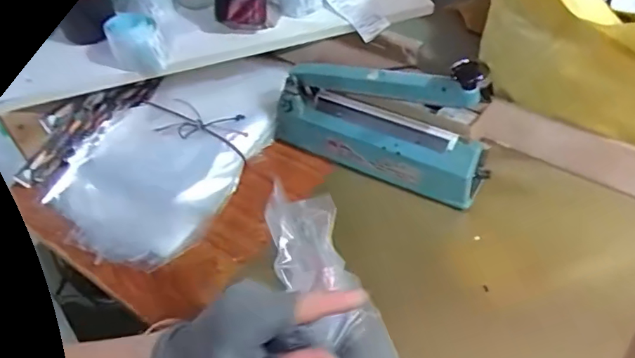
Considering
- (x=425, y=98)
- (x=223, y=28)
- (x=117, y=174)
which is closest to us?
(x=425, y=98)

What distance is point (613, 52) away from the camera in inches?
23.53

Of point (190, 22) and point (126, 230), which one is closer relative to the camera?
point (126, 230)

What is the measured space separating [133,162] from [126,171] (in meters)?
0.016

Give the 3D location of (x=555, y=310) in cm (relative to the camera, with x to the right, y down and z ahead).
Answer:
(42.9, 23.7, 94.2)

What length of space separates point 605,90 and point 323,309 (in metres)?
0.538

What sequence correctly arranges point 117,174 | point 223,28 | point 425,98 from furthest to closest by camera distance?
point 223,28, point 117,174, point 425,98

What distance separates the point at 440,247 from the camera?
3.410 feet

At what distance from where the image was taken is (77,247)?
2.252 feet

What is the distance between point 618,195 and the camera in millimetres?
720

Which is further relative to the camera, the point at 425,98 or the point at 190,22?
the point at 190,22

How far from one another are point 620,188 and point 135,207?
0.649 meters

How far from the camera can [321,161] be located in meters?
0.775

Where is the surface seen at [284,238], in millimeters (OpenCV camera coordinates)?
(-26, 48, 427)

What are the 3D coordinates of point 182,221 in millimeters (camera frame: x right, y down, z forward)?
(-171, 54, 677)

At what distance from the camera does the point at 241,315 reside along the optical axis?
1.072 ft

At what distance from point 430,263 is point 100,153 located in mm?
671

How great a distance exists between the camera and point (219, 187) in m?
0.712

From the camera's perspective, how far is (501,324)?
1.017 meters

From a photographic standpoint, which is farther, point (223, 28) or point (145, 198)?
point (223, 28)

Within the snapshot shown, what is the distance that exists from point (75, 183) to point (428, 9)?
57.9 cm

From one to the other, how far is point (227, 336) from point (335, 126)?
0.451 metres

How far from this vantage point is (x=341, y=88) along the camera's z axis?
2.344ft
